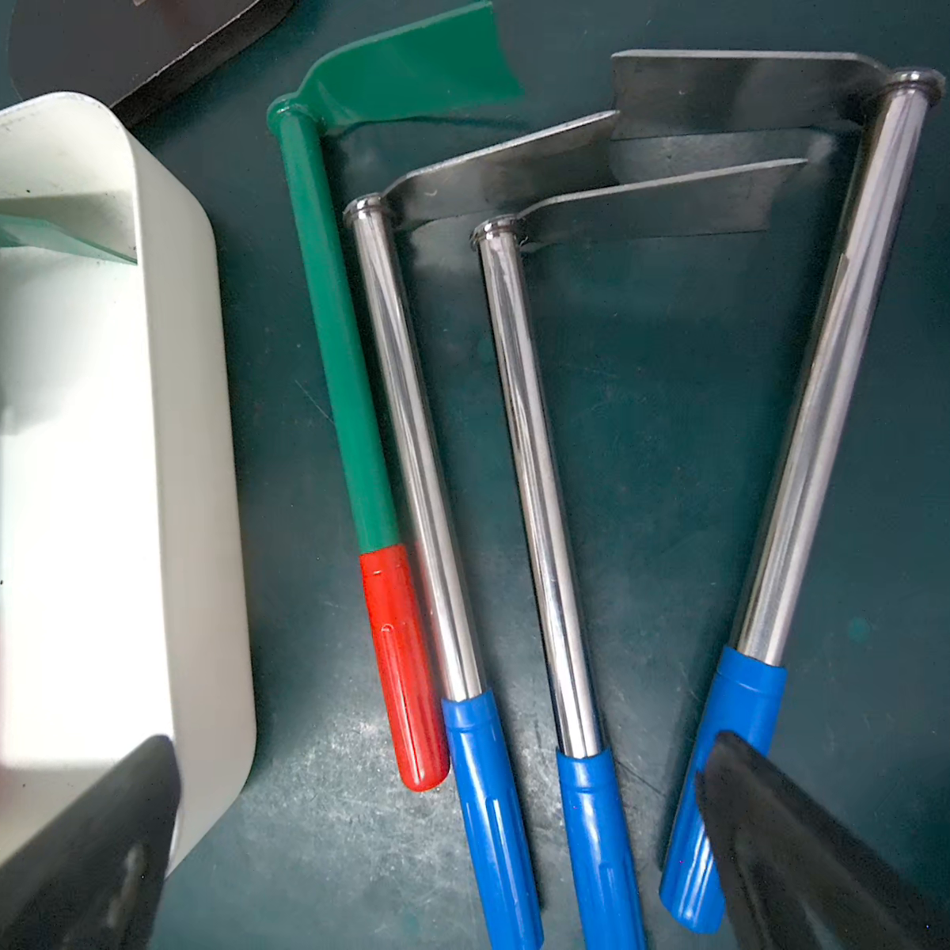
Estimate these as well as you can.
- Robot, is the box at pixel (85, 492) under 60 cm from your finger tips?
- Yep
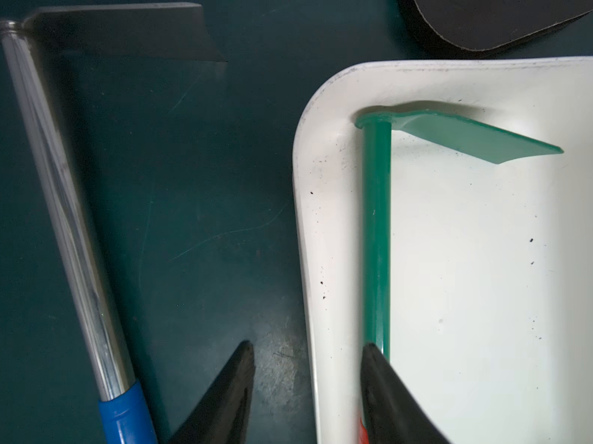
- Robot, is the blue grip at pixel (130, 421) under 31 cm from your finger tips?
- Yep
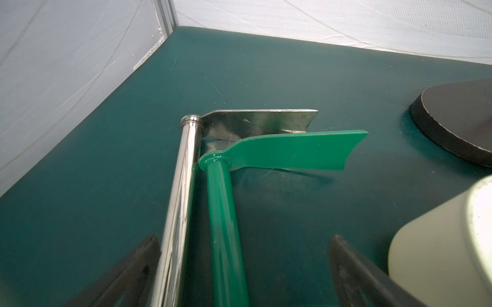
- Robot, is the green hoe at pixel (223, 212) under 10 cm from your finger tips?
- Yep
